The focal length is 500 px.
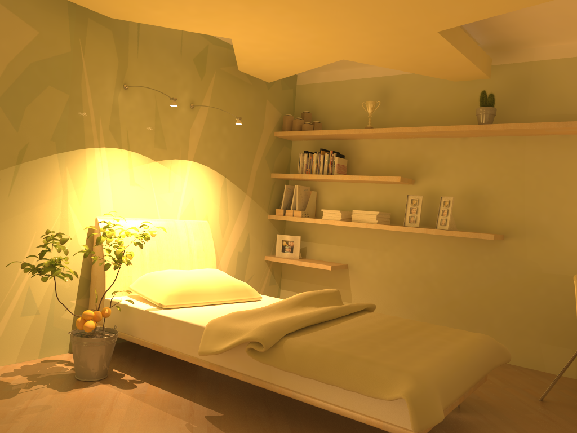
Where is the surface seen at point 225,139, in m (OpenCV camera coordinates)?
(-0.54, -0.66, 4.28)

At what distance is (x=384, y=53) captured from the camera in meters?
3.41

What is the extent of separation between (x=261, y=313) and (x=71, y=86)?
184 cm

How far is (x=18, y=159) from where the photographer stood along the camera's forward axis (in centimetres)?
290

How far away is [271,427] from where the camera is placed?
93.6 inches

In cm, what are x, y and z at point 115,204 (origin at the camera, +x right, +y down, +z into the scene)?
(-119, -8, 345)

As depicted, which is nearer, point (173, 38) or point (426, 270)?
point (173, 38)

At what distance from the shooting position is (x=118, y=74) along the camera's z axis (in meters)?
3.39

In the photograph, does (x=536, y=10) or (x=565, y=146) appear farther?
(x=565, y=146)

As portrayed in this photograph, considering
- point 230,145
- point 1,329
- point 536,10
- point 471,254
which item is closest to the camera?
point 1,329

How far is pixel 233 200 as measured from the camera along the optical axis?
4.41 meters

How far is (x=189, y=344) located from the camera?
8.91ft

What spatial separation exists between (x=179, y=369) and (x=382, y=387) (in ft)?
5.05

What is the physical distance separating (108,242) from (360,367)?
1645mm

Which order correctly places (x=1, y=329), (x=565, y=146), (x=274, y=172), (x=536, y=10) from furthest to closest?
(x=274, y=172) → (x=565, y=146) → (x=536, y=10) → (x=1, y=329)

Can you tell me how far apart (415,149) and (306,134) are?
3.23ft

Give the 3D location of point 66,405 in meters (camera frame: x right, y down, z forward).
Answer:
(-1.09, 0.92, 2.44)

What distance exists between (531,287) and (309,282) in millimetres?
1981

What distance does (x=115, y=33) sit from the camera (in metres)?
3.35

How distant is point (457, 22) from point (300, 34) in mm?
954

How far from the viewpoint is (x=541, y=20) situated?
10.7 feet

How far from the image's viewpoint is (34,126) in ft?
9.70

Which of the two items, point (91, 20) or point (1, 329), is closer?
point (1, 329)
